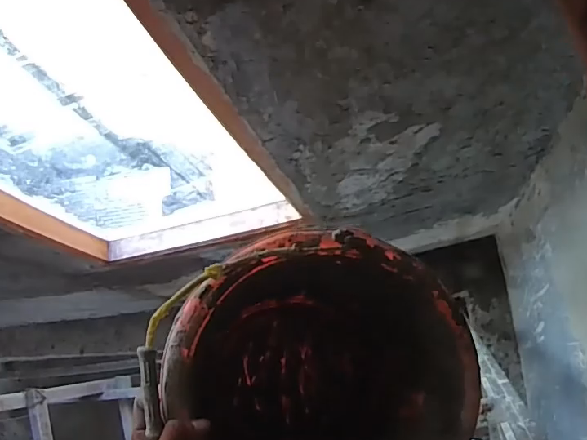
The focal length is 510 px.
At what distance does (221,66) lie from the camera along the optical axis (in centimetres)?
70.6

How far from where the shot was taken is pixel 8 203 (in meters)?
1.181

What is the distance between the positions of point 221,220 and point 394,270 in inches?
45.85

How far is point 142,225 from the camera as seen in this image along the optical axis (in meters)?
1.532

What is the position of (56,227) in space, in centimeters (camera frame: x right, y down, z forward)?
(-67.1, 4.2, 131.1)

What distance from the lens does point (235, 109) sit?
839 millimetres

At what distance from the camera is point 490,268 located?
7.385 feet

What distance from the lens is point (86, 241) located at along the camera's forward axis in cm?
146.4

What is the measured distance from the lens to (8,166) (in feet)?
3.369

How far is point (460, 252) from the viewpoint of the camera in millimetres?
2334

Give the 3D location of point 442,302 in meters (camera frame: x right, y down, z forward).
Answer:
(0.144, 0.084, 0.480)

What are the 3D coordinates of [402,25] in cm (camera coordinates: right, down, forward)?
(15.1, -27.8, 67.2)

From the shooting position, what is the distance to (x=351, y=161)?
111.3 centimetres
